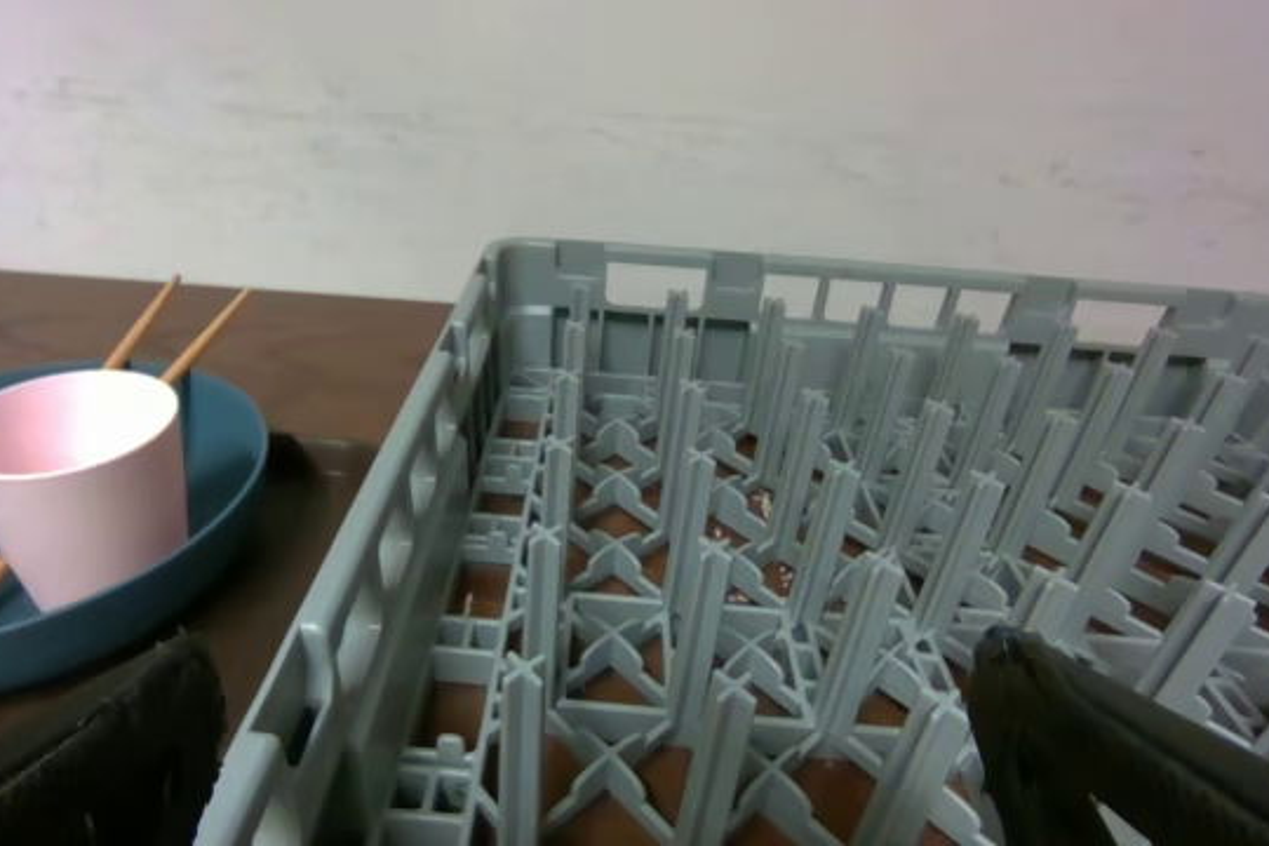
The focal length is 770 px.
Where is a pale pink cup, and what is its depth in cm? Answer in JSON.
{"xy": [69, 480], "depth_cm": 25.5}
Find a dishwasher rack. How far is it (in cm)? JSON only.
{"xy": [821, 586], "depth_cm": 30.9}
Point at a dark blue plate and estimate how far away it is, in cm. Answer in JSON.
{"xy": [69, 635], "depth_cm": 26.1}
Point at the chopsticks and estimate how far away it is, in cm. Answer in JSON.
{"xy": [146, 320], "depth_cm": 42.0}
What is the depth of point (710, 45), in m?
0.52
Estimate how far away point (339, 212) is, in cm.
58.7
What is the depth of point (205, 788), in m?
0.09
